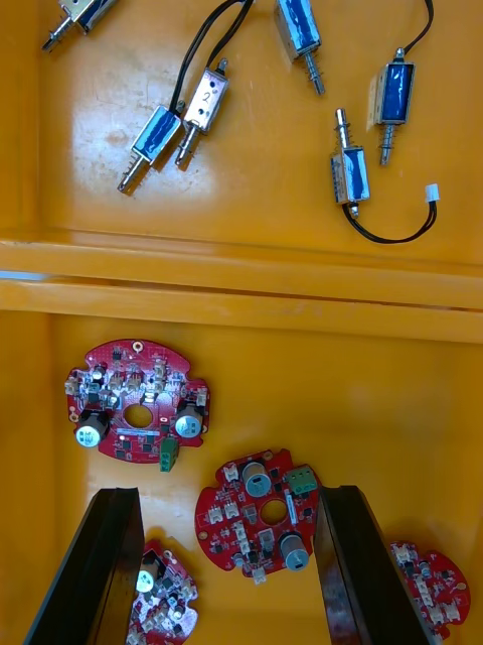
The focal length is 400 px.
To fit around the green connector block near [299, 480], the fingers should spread 1.8 centimetres.
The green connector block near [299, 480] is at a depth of 25.9 centimetres.
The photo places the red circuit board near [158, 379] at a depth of 24.4 centimetres.
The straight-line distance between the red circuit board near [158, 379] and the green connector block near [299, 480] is 11.4 centimetres.
